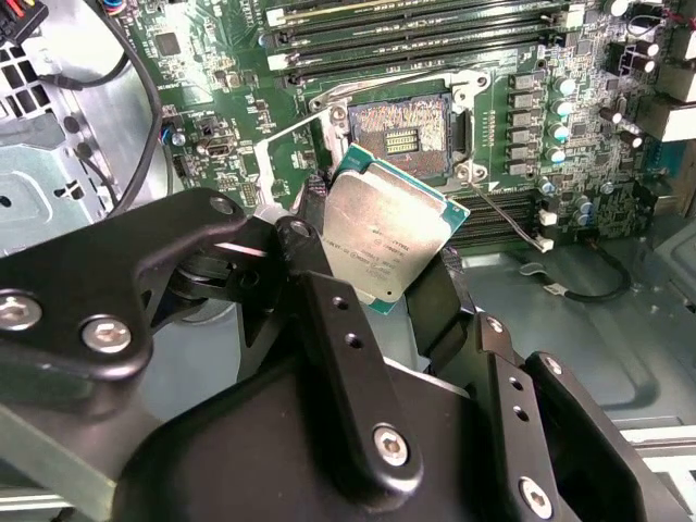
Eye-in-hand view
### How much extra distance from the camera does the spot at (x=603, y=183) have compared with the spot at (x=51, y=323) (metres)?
About 0.214 meters

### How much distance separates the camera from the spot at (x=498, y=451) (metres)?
About 0.073 meters

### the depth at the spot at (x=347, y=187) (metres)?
About 0.140 meters

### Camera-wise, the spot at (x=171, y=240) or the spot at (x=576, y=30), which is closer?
The spot at (x=171, y=240)

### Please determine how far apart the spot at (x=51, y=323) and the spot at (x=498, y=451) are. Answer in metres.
About 0.073 meters

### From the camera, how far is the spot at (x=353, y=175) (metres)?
About 0.138 meters

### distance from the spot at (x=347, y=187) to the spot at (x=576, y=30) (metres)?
About 0.174 meters

